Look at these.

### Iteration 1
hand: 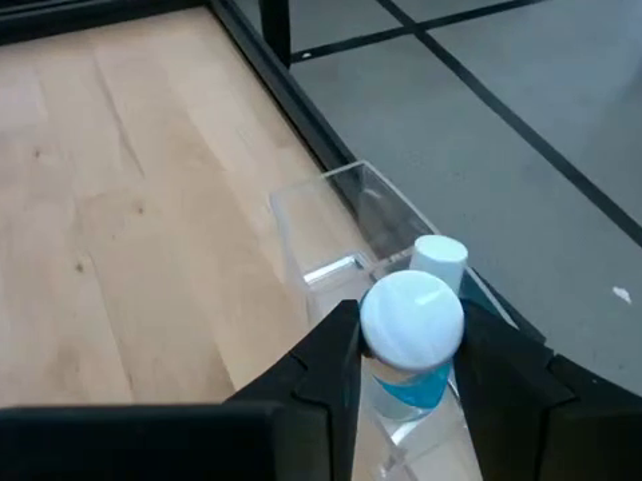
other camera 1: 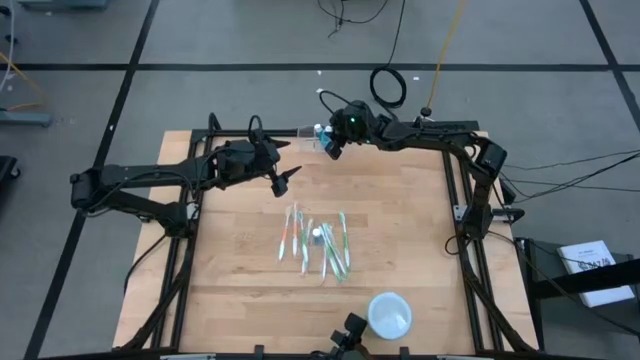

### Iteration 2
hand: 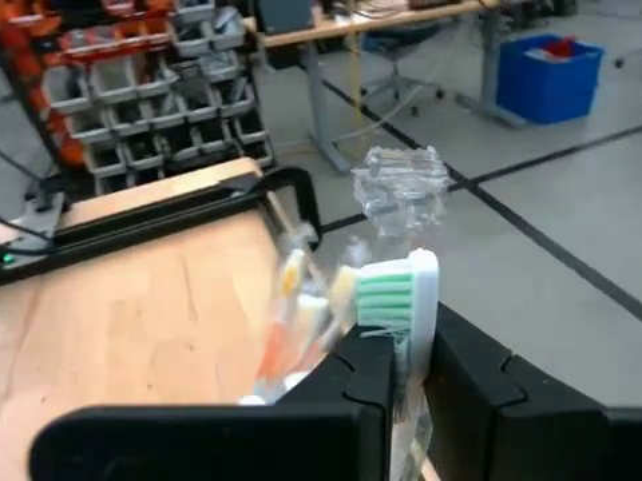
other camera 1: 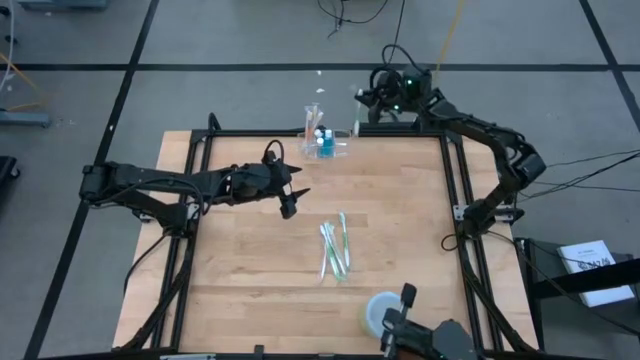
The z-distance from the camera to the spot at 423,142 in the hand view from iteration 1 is one hundred fifty-four centimetres.
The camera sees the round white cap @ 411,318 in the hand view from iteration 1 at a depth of nine centimetres.
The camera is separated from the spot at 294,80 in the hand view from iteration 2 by four hundred three centimetres.
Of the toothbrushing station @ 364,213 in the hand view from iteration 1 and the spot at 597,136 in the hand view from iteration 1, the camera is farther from the spot at 597,136 in the hand view from iteration 1.
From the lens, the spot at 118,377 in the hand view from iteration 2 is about forty-four centimetres away.
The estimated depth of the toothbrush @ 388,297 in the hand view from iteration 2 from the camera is nine centimetres.
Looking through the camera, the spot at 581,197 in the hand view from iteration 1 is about one hundred forty centimetres away.
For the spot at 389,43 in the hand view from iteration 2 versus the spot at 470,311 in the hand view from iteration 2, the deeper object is the spot at 389,43 in the hand view from iteration 2.
